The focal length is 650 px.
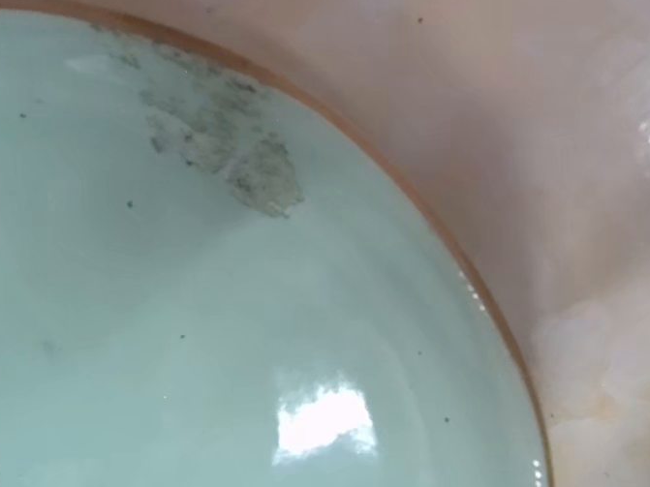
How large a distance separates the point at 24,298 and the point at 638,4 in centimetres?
13.8

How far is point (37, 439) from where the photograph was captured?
167 millimetres

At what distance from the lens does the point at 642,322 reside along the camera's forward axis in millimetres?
129

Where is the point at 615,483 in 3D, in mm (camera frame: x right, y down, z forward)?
(64, 50, 143)

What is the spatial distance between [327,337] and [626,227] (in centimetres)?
6.3

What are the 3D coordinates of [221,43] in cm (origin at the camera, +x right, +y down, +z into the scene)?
(-2.0, -3.6, 12.6)

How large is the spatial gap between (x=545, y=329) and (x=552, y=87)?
4.6cm

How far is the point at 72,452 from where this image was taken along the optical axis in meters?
0.166

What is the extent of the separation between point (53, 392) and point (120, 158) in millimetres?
63

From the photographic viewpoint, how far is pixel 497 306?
131mm

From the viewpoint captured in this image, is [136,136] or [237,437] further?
[237,437]

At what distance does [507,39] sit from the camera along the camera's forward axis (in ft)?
0.380

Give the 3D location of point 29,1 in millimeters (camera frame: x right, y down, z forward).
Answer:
(-59, -45, 131)

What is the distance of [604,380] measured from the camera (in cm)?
13.5

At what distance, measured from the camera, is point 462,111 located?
0.122 meters

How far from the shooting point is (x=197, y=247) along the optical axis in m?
0.138

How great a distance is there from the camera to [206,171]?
0.426 feet

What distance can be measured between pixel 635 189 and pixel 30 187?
4.78 inches
